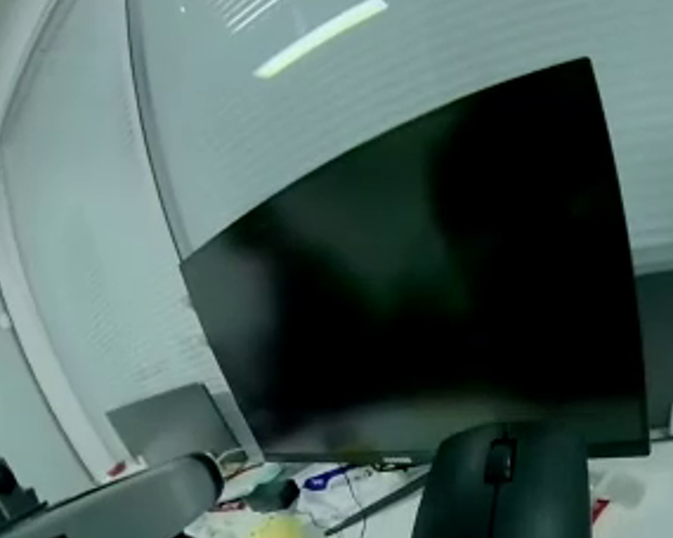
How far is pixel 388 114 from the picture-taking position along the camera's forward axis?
0.556 metres

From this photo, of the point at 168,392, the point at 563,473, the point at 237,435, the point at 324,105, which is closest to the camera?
the point at 563,473

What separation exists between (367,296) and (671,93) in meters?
0.457

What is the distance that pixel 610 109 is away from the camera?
0.378 meters

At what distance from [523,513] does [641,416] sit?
0.272 meters

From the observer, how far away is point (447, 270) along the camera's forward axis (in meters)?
0.332

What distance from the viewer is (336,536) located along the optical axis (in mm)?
462

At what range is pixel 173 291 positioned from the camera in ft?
2.997

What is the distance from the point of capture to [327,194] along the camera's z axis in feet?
1.348

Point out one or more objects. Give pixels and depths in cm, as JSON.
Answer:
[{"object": "monitor", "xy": [426, 263], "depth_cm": 34.5}]

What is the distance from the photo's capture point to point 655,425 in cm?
32.5

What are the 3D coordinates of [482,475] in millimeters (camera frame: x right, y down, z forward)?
(37, 56, 80)

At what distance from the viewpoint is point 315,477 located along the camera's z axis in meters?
0.598

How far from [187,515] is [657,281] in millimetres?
489

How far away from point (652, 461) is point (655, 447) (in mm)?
32

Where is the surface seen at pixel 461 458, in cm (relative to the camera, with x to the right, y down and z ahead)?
(3.3, 5.4, 8.8)

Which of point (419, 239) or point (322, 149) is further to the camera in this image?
point (322, 149)

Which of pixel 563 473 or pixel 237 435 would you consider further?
pixel 237 435
